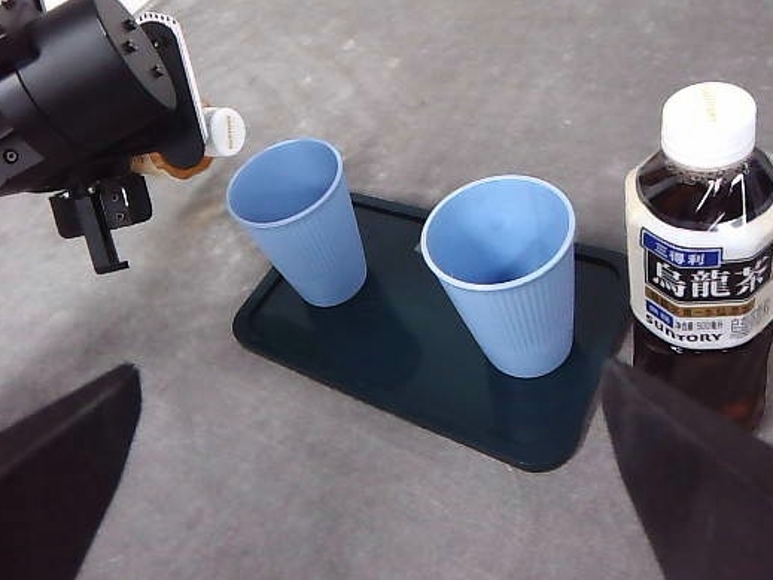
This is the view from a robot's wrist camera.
<question>To approach the cup from its side facing away from the gripper, should you come in from the right or left, in the camera's view?</question>
<answer>Right.</answer>
<question>Is it correct to say that the cup sits farther from the camera than the bottle at x=711, y=205?</question>
<answer>Yes.</answer>
<question>Seen from the camera, would moving leftward make the gripper's sideways miss of the cup worse?</question>
<answer>Yes.</answer>
<question>If the gripper closed right now aiming at the bottle at x=711, y=205, on which side of the bottle at x=711, y=205, from the camera's view, would the gripper close, left or right?</question>
<answer>Left.</answer>
<question>Is the left half of the image free of the bottle at x=711, y=205?</question>
<answer>Yes.</answer>
